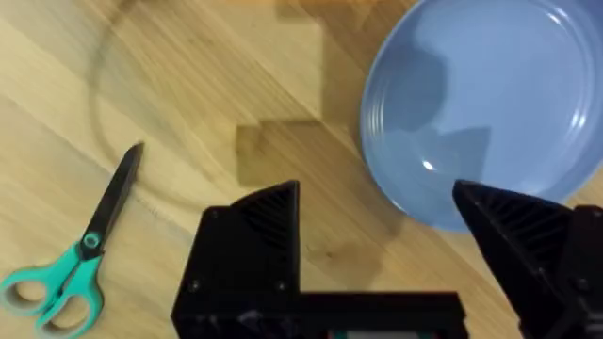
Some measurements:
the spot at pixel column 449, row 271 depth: 0.301 meters.
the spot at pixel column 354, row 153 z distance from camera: 0.264 meters.
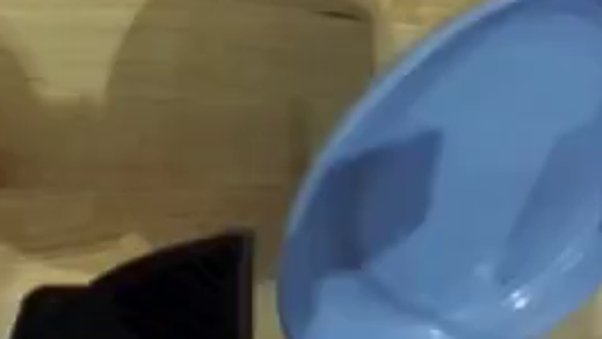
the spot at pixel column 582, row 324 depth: 0.639 meters.
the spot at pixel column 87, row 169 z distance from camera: 0.375 meters.
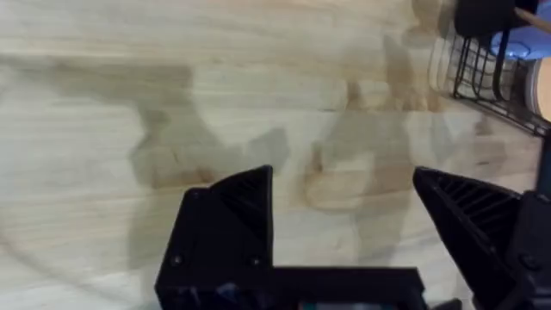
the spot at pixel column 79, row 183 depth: 0.328 meters.
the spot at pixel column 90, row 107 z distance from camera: 0.326 meters.
